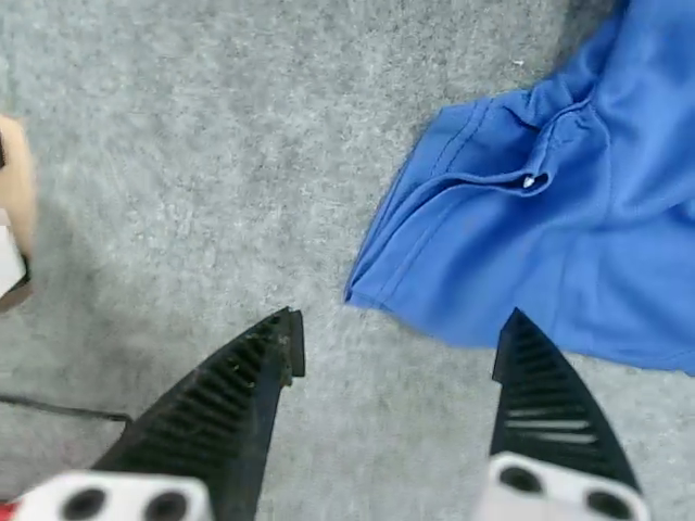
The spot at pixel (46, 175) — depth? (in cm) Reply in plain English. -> The distance between the camera and the spot at pixel (46, 175) comes out to 20.5 cm.
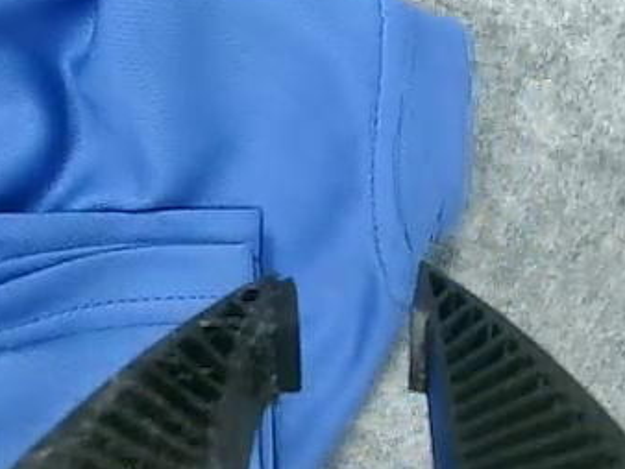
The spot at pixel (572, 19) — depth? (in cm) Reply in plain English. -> The distance between the camera and the spot at pixel (572, 19) comes out to 21.5 cm.
